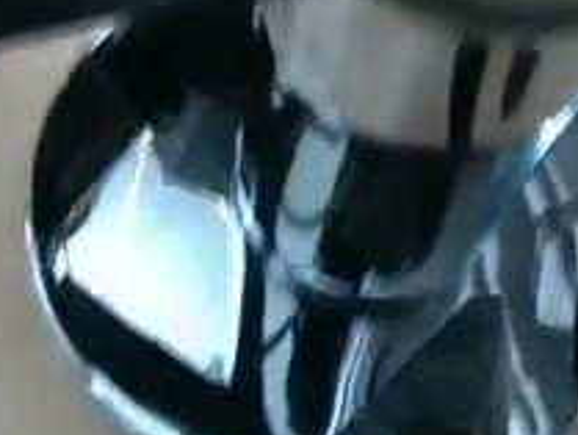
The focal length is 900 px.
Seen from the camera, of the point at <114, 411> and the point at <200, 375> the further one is the point at <114, 411>.
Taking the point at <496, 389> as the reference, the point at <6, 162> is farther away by 14.5 cm.
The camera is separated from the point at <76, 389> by 17.4 cm.
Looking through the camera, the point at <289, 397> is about 13.3 cm away.
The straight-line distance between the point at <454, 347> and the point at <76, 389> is 10.4 cm.
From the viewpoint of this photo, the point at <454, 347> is 8.8 cm away.
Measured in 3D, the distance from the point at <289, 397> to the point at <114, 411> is 4.7 cm.
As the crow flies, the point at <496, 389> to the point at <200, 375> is 6.5 cm.
